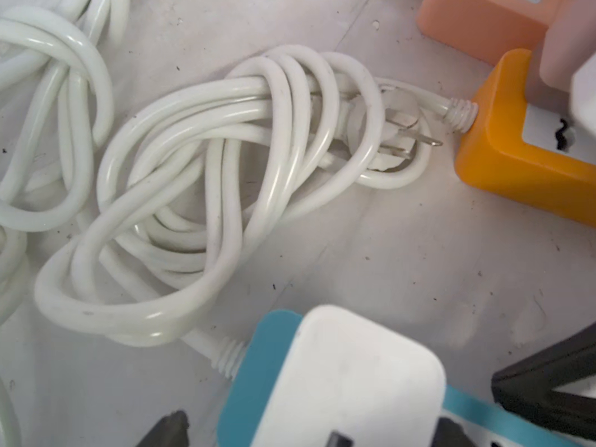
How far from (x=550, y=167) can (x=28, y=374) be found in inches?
8.84

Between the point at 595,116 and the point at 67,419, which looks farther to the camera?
the point at 67,419

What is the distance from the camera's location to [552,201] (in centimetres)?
16.1

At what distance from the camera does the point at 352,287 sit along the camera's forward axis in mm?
164

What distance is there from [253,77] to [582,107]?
11.9 cm

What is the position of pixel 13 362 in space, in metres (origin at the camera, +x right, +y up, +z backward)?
(-0.118, -0.054, -0.161)

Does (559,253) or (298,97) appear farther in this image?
(559,253)

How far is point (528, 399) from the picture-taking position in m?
0.129

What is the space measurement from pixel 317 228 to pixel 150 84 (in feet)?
0.350

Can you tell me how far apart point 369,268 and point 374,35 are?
0.376 feet

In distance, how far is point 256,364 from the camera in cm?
11.9

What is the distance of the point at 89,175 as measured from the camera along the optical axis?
0.158m

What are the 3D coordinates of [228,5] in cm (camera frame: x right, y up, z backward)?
(-3.6, 10.7, -20.1)

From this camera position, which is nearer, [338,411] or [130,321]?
[338,411]

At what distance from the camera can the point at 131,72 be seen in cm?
19.2

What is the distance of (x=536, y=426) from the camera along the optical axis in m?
0.120

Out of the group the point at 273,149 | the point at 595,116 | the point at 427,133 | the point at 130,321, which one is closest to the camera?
the point at 595,116

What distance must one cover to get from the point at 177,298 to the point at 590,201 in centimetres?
16.4

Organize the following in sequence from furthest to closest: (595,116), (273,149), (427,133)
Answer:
1. (427,133)
2. (273,149)
3. (595,116)

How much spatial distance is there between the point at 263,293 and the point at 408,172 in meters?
0.081

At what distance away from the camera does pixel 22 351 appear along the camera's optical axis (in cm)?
16.2

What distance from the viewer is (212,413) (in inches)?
6.06

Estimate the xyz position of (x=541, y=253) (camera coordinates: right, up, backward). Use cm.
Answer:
(10.9, -1.3, -16.5)
